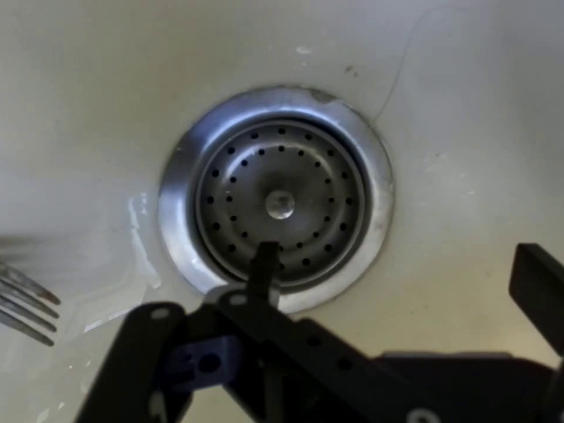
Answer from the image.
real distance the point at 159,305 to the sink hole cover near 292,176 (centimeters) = 10.6
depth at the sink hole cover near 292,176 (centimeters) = 20.2
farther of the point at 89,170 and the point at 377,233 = point at 377,233
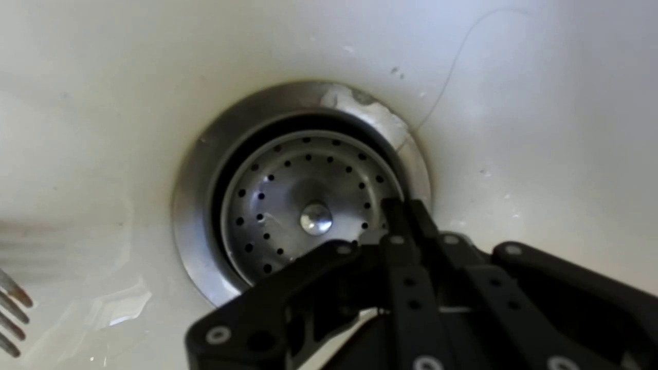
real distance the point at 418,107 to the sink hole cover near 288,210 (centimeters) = 7.0
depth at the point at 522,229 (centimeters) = 18.4
